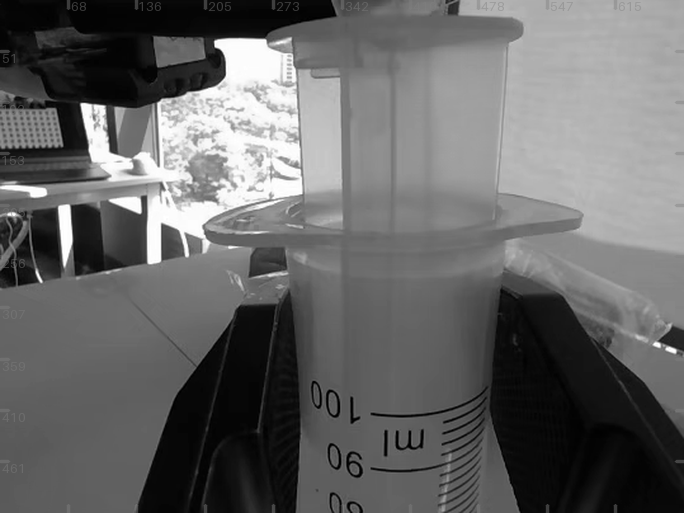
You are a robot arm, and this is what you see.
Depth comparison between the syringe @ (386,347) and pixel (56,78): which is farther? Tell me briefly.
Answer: Pixel (56,78), by depth.
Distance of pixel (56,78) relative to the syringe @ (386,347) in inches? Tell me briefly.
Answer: Roughly 3.7 inches in a straight line.
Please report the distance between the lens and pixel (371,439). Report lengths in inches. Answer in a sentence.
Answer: The camera is 3.1 inches from pixel (371,439).
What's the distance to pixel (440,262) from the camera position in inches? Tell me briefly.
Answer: 2.9 inches from the camera.
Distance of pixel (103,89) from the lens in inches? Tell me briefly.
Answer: About 4.3 inches from the camera.
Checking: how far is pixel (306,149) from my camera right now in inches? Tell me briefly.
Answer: 3.0 inches from the camera.
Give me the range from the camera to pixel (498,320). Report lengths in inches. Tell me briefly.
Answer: 3.3 inches, roughly.
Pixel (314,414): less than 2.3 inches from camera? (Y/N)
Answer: N.
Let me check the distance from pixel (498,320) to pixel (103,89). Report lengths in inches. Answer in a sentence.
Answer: I get 3.8 inches.
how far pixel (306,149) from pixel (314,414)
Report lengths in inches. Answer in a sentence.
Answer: I'd say 1.7 inches.
